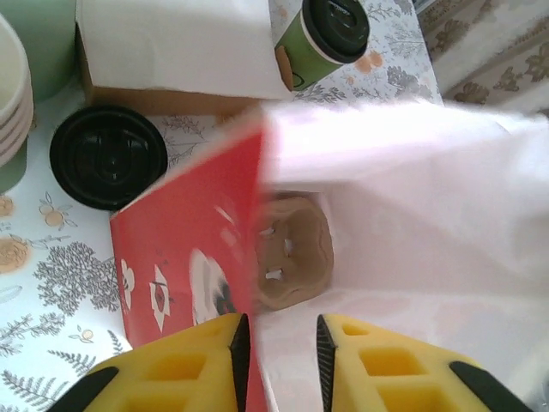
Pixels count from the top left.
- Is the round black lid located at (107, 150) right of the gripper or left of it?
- left
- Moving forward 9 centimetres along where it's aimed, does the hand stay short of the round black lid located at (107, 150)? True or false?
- true
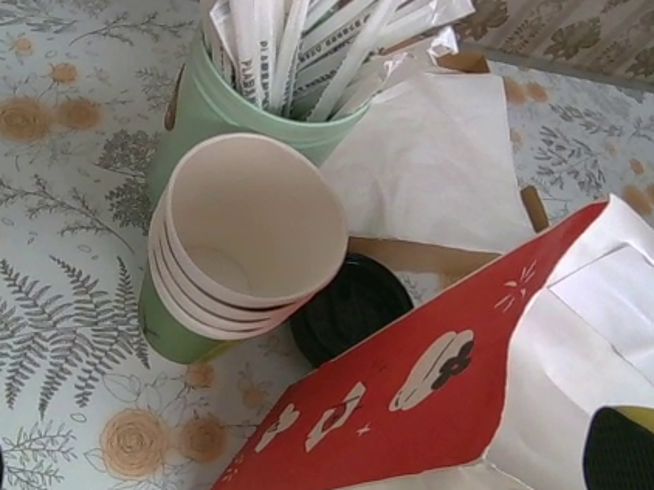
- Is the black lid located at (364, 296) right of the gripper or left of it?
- right
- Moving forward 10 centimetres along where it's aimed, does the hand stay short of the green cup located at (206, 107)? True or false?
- true
